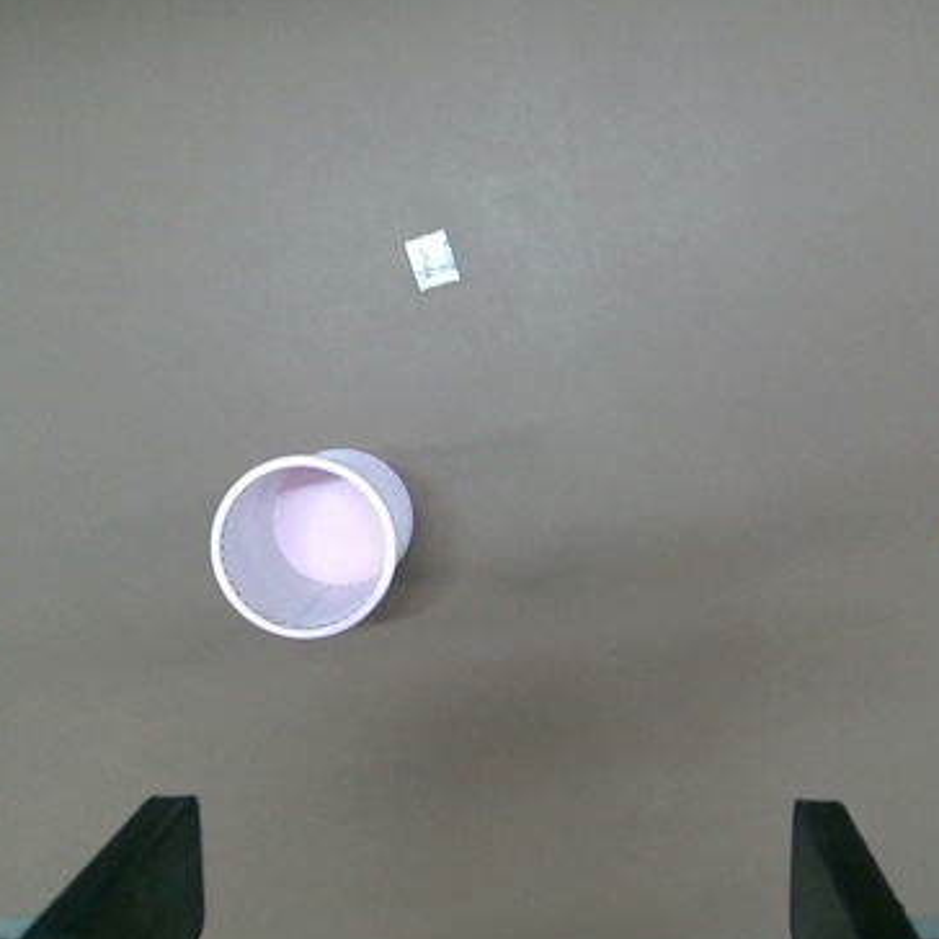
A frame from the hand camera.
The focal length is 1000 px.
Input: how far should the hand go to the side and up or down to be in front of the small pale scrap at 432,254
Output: You'd go 6.4 centimetres to the left and 13.4 centimetres up.
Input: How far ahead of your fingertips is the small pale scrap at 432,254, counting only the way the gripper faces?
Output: About 41.1 centimetres, forward only.
